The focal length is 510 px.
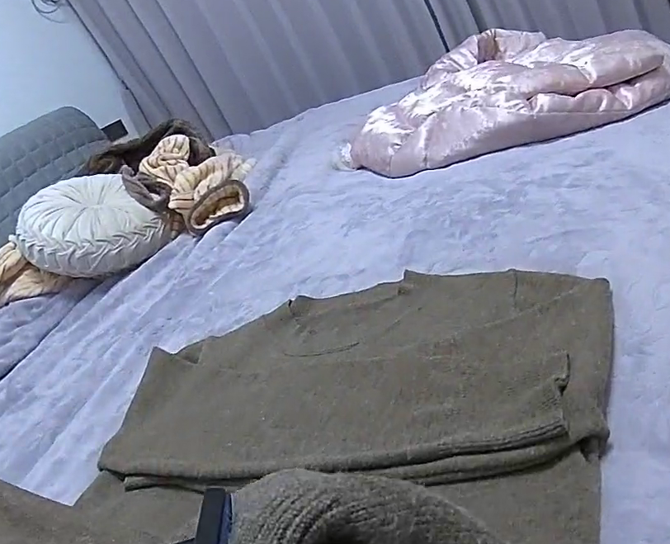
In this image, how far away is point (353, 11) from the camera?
5.648 feet

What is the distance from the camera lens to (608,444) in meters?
0.249

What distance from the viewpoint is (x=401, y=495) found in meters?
0.101

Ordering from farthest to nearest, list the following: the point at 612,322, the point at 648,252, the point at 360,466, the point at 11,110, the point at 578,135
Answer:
1. the point at 11,110
2. the point at 578,135
3. the point at 648,252
4. the point at 612,322
5. the point at 360,466

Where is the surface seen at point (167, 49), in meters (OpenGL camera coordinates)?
(-0.691, 1.026, -2.042)

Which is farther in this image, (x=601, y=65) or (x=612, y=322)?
(x=601, y=65)

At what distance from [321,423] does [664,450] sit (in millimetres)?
230

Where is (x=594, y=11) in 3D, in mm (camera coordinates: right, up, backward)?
(924, 946, -1440)

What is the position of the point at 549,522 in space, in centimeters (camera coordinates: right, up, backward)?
(11.2, -11.6, -21.6)

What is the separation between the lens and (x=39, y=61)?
1.848 meters

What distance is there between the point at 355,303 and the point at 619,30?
5.440 feet

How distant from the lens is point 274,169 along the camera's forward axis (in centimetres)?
112.6

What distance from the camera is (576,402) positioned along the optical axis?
25.7cm

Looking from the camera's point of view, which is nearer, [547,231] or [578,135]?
[547,231]

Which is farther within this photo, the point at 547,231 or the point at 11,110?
the point at 11,110

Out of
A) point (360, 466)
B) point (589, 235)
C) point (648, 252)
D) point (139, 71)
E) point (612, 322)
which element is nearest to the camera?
point (360, 466)

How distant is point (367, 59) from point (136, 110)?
3.897 feet

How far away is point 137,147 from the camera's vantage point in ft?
4.104

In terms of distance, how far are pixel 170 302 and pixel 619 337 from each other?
564 millimetres

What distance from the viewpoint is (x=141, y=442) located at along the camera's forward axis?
412 mm

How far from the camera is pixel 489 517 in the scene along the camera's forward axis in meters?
0.236

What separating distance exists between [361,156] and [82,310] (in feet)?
2.023

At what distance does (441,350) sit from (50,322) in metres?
0.867
